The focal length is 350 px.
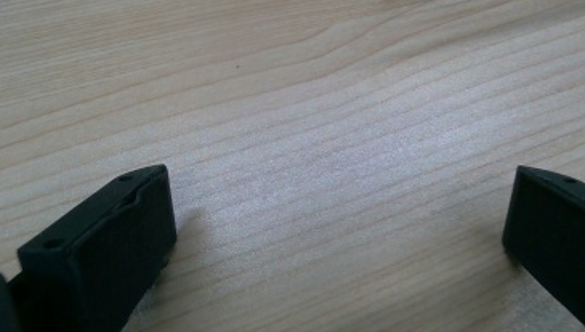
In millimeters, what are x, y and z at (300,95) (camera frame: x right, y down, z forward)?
(3, -24, 119)

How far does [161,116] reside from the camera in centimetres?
11.7

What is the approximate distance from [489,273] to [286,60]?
0.093 meters

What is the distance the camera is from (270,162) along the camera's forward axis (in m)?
0.108

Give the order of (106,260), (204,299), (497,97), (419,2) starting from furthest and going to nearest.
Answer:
(419,2) > (497,97) > (204,299) > (106,260)

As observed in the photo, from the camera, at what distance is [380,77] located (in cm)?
12.1

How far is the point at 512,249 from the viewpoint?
91 millimetres

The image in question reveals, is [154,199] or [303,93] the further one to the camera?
[303,93]

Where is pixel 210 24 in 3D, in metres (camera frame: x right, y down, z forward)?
(-0.031, -0.055, 0.134)

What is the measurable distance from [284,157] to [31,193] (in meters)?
0.077

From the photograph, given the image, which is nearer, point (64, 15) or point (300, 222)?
point (300, 222)

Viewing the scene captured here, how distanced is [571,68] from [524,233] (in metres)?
0.082

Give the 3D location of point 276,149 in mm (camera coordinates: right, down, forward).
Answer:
(-5, -5, 110)

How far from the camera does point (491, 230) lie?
0.319ft

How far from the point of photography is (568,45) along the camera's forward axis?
0.412 feet

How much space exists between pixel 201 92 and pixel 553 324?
123mm

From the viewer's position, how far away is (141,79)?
0.405 feet

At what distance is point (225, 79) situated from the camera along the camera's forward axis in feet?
0.402

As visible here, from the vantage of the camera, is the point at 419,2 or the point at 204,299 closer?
the point at 204,299

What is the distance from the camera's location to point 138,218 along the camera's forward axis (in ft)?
0.237

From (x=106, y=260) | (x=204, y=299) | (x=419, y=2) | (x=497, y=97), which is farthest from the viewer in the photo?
(x=419, y=2)

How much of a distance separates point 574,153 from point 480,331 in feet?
0.215

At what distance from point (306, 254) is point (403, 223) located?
1.14 inches
